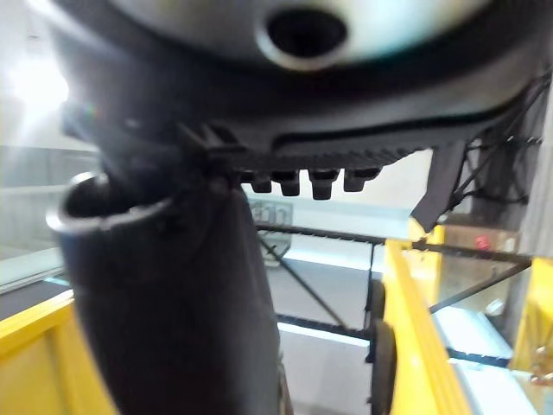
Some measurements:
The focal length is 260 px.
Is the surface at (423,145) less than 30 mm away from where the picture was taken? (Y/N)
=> N
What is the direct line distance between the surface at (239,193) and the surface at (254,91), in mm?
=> 25
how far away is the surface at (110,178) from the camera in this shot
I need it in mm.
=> 55
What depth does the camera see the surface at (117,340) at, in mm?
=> 56
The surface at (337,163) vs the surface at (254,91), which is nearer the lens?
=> surface at (254,91)
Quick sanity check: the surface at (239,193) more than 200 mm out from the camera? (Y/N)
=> N
